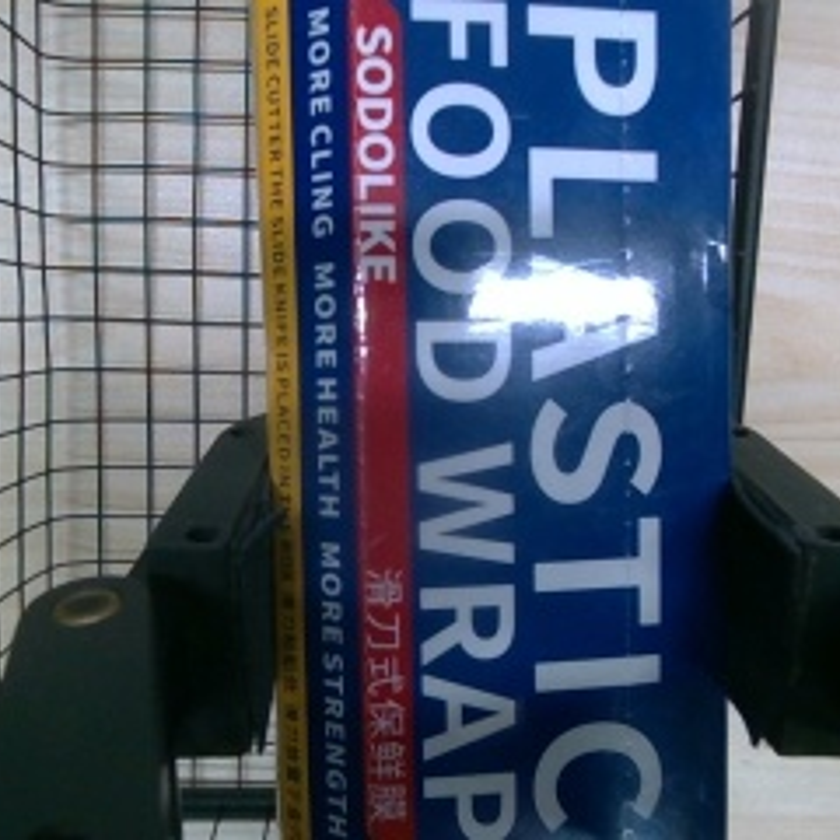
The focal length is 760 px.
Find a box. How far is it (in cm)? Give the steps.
Location: (495, 134)
Edges: (271, 419), (726, 419)
Size in pixels = 726 − 271 = 455 px
Actual size ≈ 4.8 cm
Depth = focal length × actual size / size in pixels = 760 × 4.8 / 455 = 8.0 cm
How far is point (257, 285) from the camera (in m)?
0.20
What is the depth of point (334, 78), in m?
0.07
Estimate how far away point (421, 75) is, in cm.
7.5
